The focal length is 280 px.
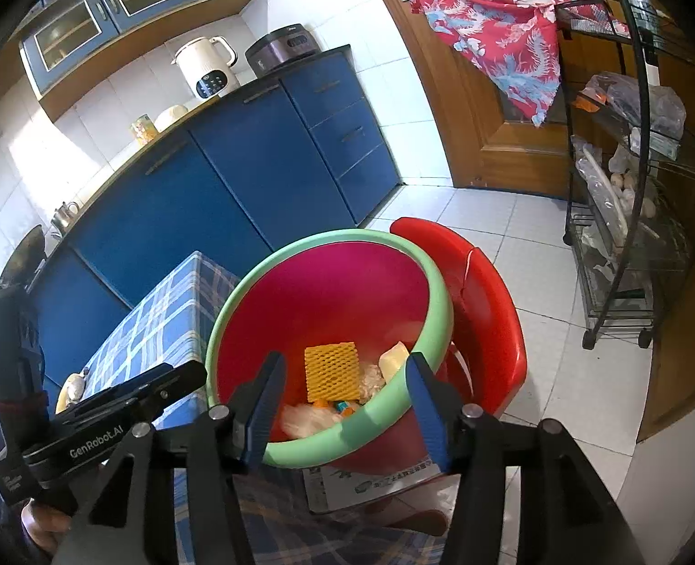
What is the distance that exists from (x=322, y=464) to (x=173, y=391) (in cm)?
10.2

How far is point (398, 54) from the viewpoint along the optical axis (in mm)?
821

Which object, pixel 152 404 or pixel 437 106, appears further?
pixel 437 106

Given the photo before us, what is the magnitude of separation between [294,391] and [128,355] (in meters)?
0.262

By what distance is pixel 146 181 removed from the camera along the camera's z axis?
58.5cm

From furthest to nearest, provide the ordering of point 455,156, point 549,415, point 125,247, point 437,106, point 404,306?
point 455,156, point 437,106, point 125,247, point 549,415, point 404,306

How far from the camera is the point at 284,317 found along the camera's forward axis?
1.154 feet

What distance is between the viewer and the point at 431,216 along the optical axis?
112.1 centimetres

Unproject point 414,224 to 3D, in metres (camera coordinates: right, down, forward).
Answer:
(0.085, -0.074, 0.343)

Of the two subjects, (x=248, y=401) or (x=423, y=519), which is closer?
(x=248, y=401)

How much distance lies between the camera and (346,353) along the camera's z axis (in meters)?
0.397

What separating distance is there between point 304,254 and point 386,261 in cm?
9.9

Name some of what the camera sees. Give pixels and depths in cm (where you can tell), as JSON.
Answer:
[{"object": "blue checked cloth", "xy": [167, 313], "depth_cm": 33.4}, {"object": "pale yellow packet", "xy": [393, 355], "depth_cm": 40.8}, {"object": "yellow foam net", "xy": [332, 365]}, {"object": "red plastic chair", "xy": [486, 303], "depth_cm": 23.9}, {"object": "black wire trolley", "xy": [642, 143]}]

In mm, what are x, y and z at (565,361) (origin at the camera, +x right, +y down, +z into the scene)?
(549, 197, 523)

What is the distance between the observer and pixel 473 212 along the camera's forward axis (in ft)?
3.372

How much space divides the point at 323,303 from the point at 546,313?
64.4cm

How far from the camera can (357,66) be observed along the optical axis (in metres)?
0.959

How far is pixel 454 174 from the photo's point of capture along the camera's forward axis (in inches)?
44.08
